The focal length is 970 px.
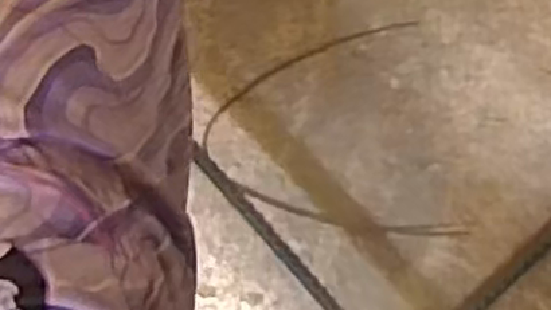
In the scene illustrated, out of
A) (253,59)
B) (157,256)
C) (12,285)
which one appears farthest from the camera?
(253,59)

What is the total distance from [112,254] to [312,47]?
215 mm

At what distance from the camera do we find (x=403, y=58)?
0.50m

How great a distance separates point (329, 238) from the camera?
50.2cm

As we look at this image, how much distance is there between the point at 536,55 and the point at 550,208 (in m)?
0.08

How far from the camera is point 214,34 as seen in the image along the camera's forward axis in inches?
19.60

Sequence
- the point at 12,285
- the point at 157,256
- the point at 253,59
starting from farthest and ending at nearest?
the point at 253,59, the point at 157,256, the point at 12,285

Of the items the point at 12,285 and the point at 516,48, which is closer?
the point at 12,285

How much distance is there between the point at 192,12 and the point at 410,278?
178 millimetres

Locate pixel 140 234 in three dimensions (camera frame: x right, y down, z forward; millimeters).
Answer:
(-48, 28, 345)

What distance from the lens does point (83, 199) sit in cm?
32.9

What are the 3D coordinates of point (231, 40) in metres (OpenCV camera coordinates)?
(-0.022, -0.059, 0.498)

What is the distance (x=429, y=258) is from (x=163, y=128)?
0.18m

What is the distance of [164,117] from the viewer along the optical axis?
38.6 cm

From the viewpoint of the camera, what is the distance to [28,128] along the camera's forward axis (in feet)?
1.10

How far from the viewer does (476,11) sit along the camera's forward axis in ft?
1.65

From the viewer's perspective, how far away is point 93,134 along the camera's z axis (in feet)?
1.14

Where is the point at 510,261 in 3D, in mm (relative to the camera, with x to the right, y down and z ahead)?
(123, 56, 501)

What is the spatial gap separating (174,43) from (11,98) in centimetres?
8.1

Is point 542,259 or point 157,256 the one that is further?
point 542,259

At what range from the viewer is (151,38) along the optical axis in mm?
385

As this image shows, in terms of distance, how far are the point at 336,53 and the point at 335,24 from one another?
0.01m

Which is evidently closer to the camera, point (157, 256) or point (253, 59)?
point (157, 256)
